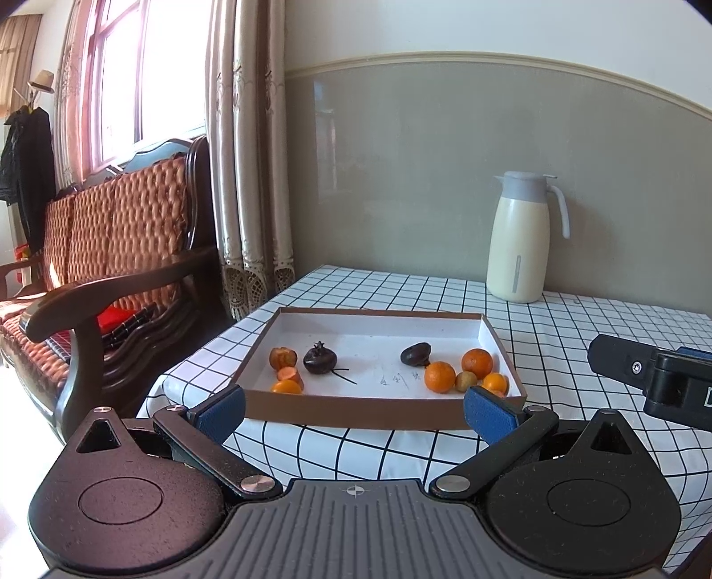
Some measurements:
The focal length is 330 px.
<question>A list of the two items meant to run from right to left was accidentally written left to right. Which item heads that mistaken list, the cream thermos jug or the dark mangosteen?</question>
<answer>the dark mangosteen</answer>
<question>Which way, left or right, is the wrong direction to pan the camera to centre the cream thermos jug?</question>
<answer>left</answer>
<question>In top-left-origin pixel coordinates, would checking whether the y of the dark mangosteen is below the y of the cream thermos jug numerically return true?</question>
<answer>no</answer>
